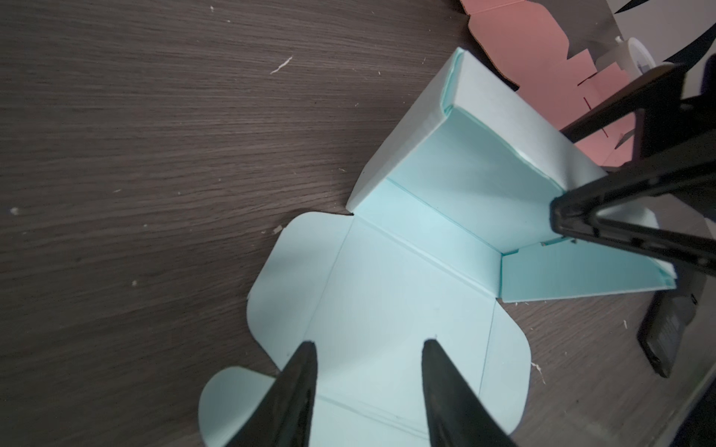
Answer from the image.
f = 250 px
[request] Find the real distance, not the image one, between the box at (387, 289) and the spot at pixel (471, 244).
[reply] ~0.084 m.
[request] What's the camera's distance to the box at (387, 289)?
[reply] ~0.176 m.
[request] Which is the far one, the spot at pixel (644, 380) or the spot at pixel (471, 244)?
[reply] The spot at pixel (644, 380).
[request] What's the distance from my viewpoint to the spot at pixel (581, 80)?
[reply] ~0.364 m.
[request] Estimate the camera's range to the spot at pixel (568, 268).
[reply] ~0.166 m.
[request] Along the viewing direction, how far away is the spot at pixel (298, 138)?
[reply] ~0.178 m.
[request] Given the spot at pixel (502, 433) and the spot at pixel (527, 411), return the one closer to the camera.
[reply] The spot at pixel (502, 433).
